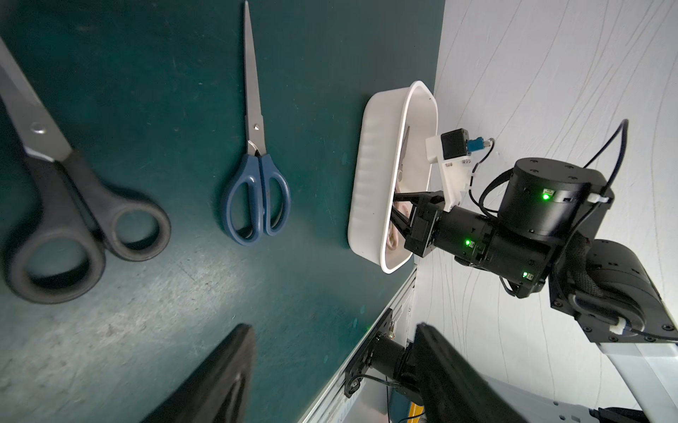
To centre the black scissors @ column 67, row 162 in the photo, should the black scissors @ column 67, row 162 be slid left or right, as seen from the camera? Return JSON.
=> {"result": "right"}
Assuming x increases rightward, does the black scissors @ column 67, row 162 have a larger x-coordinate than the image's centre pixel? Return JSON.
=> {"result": "no"}
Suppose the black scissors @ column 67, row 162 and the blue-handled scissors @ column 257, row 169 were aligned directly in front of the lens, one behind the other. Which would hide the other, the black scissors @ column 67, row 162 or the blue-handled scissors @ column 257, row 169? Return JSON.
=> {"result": "the black scissors"}
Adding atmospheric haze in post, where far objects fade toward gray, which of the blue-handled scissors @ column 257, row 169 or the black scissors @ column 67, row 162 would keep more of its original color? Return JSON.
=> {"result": "the black scissors"}
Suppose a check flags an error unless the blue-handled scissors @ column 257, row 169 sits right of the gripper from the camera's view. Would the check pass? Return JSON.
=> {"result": "no"}
